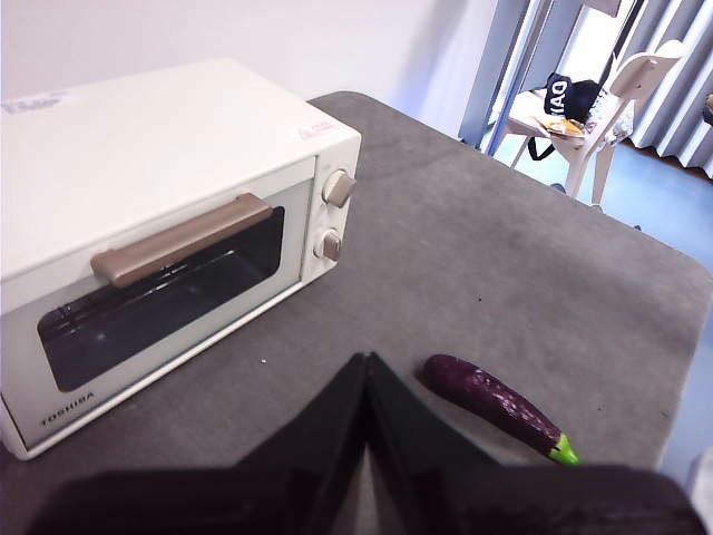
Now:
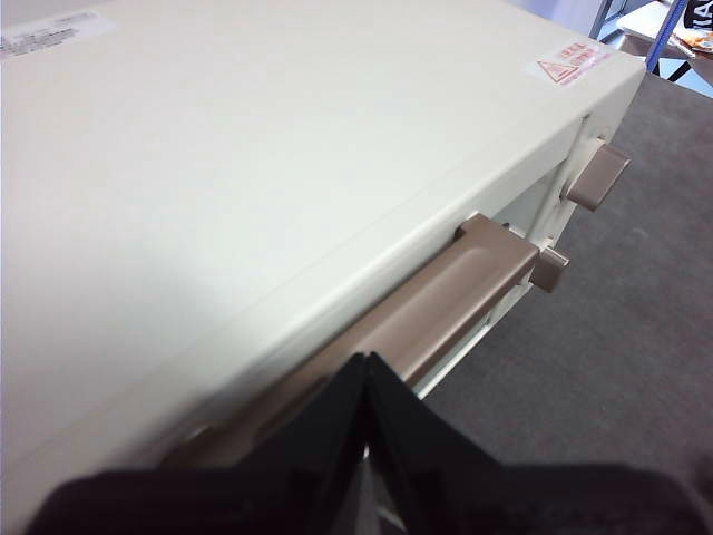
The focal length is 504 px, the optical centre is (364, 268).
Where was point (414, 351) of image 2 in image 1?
[199, 234]
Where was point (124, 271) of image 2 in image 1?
[81, 196]
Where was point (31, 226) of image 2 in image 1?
[42, 179]
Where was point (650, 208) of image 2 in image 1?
[435, 229]
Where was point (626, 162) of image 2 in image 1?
[354, 182]
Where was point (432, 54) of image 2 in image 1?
[246, 122]
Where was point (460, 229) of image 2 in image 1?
[238, 198]
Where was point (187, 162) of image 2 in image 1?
[111, 161]
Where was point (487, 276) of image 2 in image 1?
[241, 213]
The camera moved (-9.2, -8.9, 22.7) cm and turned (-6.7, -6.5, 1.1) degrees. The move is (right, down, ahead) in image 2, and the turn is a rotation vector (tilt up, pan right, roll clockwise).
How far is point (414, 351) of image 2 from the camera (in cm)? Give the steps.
Match in image 1: (199, 234)
Lens distortion: small
Corrected for the turn = (199, 234) rotated by (6.7, 6.5, -1.1) degrees = (257, 179)
Disparity in y = 179 - 351 = -172 px
Pixels from centre = 179 - 268 = -89 px
Depth = (focal length × move down - pixels from centre × move ahead) / disparity = (504 × (-8.9) - (-89) × 22.7) / (-172) = (-4485.6 - (-2020.3)) / (-172) = -2465.3 / (-172) = 14.3 cm
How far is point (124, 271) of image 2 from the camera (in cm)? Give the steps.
Match in image 1: (81, 196)
Lens distortion: small
Corrected for the turn = (81, 196) rotated by (6.7, 6.5, -1.1) degrees = (145, 145)
Disparity in y = 145 - 271 = -126 px
Pixels from centre = 145 - 268 = -123 px
Depth = (focal length × move down - pixels from centre × move ahead) / disparity = (504 × (-8.9) - (-123) × 22.7) / (-126) = (-4485.6 - (-2792.1)) / (-126) = -1693.5 / (-126) = 13.4 cm
